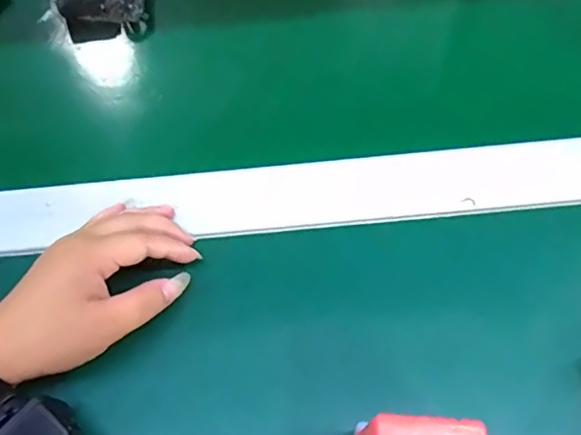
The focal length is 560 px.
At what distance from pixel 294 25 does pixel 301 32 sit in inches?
0.53

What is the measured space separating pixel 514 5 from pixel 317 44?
0.283 meters

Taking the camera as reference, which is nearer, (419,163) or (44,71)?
(419,163)

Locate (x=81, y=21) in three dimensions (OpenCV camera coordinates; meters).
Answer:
(-0.184, -0.172, 0.476)

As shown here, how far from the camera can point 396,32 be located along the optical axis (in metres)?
0.681

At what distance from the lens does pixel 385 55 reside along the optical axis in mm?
693

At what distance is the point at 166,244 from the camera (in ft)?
1.098

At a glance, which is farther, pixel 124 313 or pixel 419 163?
pixel 419 163

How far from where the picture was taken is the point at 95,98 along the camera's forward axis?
660 millimetres

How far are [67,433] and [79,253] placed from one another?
94 mm

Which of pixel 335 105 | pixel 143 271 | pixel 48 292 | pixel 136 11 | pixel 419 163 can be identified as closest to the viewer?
pixel 48 292

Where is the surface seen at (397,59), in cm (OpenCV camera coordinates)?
(13.4, -20.0, 71.1)

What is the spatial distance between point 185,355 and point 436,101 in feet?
1.819

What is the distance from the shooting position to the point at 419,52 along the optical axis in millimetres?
726

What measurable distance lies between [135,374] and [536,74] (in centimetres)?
65.0

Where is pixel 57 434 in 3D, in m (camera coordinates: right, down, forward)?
(-0.118, 0.110, 0.278)

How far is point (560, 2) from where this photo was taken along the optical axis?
0.705 meters

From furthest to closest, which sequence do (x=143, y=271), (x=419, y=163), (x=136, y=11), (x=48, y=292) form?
1. (x=136, y=11)
2. (x=419, y=163)
3. (x=143, y=271)
4. (x=48, y=292)

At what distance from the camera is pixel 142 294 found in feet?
1.046

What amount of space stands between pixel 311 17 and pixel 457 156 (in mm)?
272

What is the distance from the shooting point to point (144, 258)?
1.073 ft

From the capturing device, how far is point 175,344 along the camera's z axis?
35.7 cm

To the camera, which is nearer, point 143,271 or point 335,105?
point 143,271
